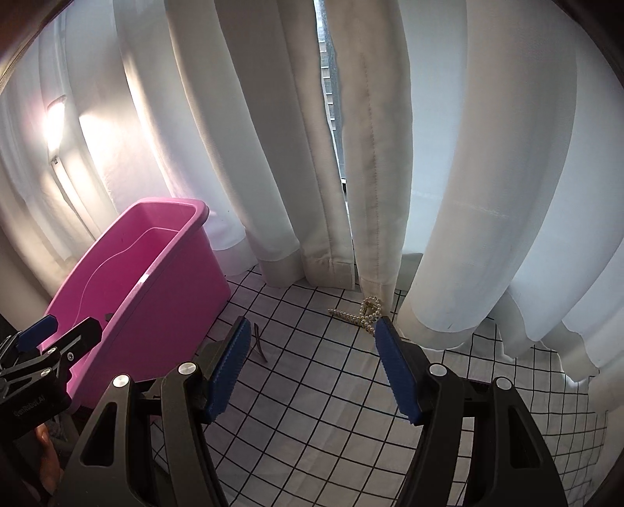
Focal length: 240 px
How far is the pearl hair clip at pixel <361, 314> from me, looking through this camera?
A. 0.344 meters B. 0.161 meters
A
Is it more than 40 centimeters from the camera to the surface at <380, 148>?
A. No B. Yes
A
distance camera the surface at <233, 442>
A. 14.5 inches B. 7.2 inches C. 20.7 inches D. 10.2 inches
D
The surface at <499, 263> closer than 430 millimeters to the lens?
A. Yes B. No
A
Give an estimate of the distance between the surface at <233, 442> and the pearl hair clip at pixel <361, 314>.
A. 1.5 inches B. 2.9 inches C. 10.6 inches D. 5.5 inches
C
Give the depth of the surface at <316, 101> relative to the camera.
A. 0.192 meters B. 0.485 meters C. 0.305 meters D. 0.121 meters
A
